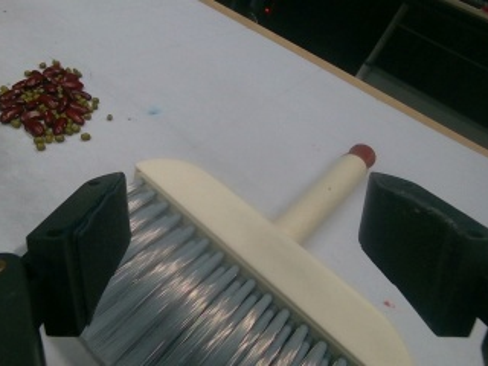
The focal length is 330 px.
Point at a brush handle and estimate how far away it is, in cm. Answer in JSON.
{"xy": [308, 212], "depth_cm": 19.9}
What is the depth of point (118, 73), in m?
0.275
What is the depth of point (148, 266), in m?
0.149
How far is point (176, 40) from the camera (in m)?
0.357
